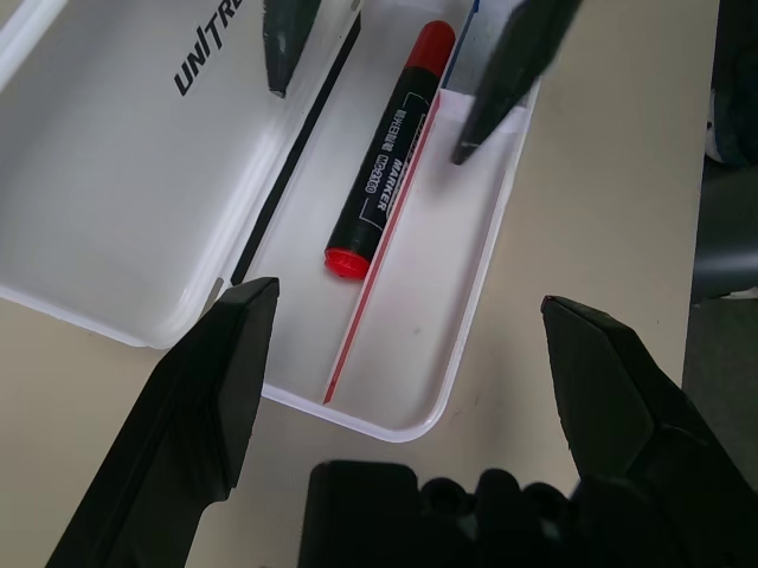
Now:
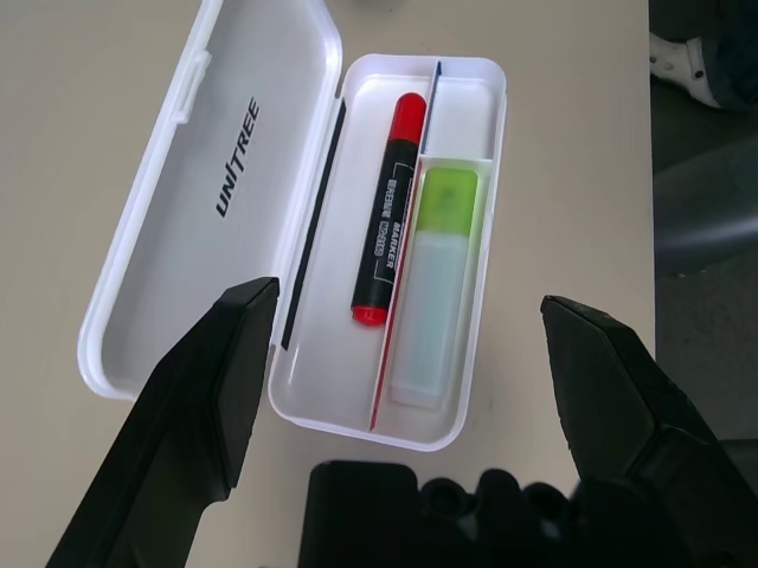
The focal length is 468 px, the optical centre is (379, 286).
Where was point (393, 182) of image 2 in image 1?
[402, 113]
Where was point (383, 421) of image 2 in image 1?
[341, 396]
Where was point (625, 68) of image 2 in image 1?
[689, 41]
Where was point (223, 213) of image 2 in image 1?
[183, 90]
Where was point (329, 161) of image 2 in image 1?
[330, 79]
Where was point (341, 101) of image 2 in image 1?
[357, 14]
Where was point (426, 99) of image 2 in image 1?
[457, 34]
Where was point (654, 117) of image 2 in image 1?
hidden
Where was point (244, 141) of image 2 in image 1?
[228, 10]
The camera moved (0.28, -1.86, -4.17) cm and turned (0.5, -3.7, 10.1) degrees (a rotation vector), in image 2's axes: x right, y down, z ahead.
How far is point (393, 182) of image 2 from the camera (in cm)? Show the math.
Same point in image 1: (402, 113)
Lens distortion: small
Without the rotation = (402, 113) rotated by (-0.5, 3.7, -10.1) degrees = (402, 113)
Disparity in y = 113 - 182 = -69 px
Pixels from centre = 113 - 286 = -173 px
Depth = (focal length · move down - pixels from centre · move ahead) / disparity = (468 · (-1.86) - (-173) · (-4.17)) / (-69) = (-870.48 - 721.41) / (-69) = -1591.89 / (-69) = 23.1 cm
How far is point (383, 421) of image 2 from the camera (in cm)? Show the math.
Same point in image 1: (341, 396)
Lens distortion: small
Without the rotation = (341, 396) rotated by (-0.5, 3.7, -10.1) degrees = (391, 402)
Disparity in y = 402 - 421 = -19 px
Pixels from centre = 402 - 286 = 116 px
Depth = (focal length · move down - pixels from centre · move ahead) / disparity = (468 · (-1.86) - 116 · (-4.17)) / (-19) = (-870.48 - (-483.72)) / (-19) = -386.76 / (-19) = 20.4 cm
